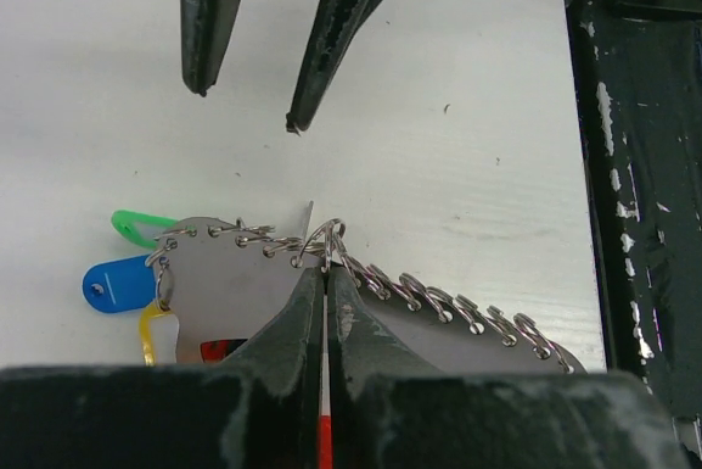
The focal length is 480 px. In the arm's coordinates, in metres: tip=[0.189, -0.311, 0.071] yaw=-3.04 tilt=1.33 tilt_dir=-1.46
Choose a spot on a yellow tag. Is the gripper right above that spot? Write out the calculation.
Yellow tag: pixel (149, 350)
Going straight down, the gripper lands at: (330, 322)
Error right in the picture ≈ -0.076 m
Error up in the picture ≈ -0.012 m
Picture right, in the arm's axes = (cos(yaw), sin(yaw)) = (cos(-3.04), sin(-3.04)) = (-0.995, -0.101)
Picture up, in the arm's axes = (-sin(yaw), cos(yaw)) = (0.101, -0.995)
Move = error right × picture right + error up × picture up = -0.076 × (-0.995, -0.101) + (-0.012) × (0.101, -0.995) = (0.074, 0.020) m
Target = tip + move = (0.189, -0.311) + (0.074, 0.020) = (0.263, -0.291) m
Length of the move = √(0.074² + 0.020²) = 0.077 m
Lined up (within 0.02 m)? 0.077 ≥ 0.02, so no
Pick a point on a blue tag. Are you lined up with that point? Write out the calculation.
Blue tag: pixel (116, 286)
Going straight down, the gripper lands at: (330, 322)
Error right in the picture ≈ -0.088 m
Error up in the picture ≈ 0.011 m
Picture right, in the arm's axes = (cos(yaw), sin(yaw)) = (cos(-3.04), sin(-3.04)) = (-0.995, -0.101)
Picture up, in the arm's axes = (-sin(yaw), cos(yaw)) = (0.101, -0.995)
Move = error right × picture right + error up × picture up = -0.088 × (-0.995, -0.101) + 0.011 × (0.101, -0.995) = (0.089, -0.002) m
Target = tip + move = (0.189, -0.311) + (0.089, -0.002) = (0.278, -0.313) m
Length of the move = √(0.089² + (-0.002)²) = 0.089 m
Lined up (within 0.02 m)? 0.089 ≥ 0.02, so no
